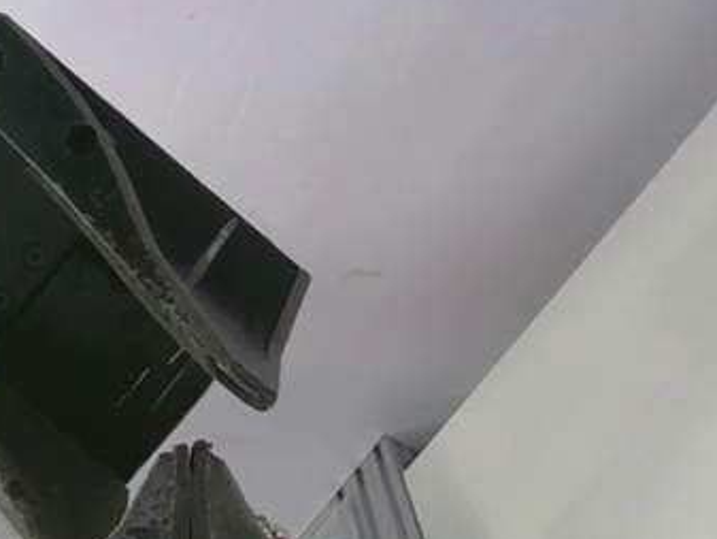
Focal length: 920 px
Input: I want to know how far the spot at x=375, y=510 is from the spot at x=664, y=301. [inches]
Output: Somewhere around 12.1 inches.
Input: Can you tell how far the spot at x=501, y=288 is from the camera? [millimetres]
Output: 832 millimetres from the camera.
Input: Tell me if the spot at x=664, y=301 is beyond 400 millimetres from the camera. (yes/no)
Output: Yes
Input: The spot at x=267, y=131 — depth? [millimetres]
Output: I'd estimate 749 millimetres.
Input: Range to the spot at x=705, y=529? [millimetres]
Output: Roughly 516 millimetres.
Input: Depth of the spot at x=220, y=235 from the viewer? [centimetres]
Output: The depth is 23.1 centimetres.
